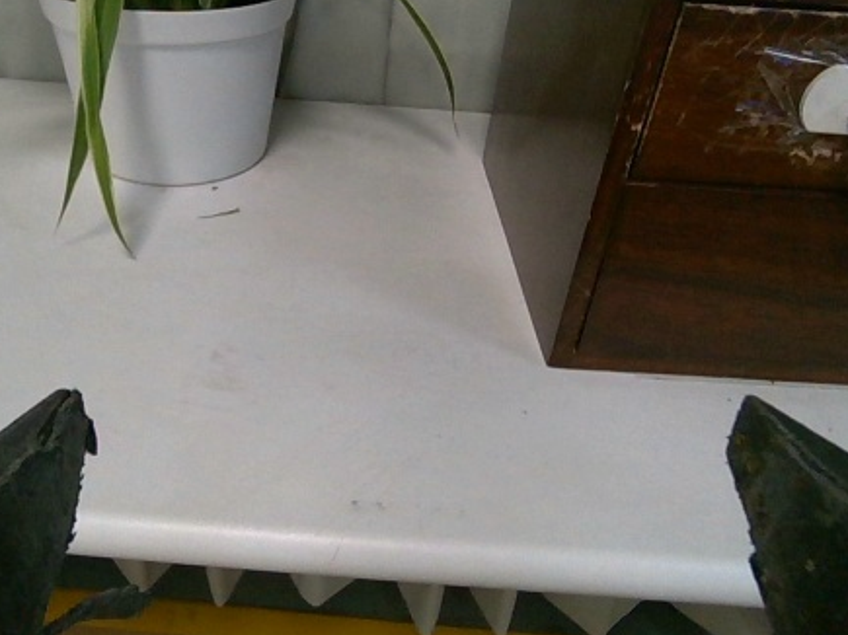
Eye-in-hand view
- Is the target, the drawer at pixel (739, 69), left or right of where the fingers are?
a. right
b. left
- a
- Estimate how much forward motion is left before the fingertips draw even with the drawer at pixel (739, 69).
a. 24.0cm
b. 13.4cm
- a
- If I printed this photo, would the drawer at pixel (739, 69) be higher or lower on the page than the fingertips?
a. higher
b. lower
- a
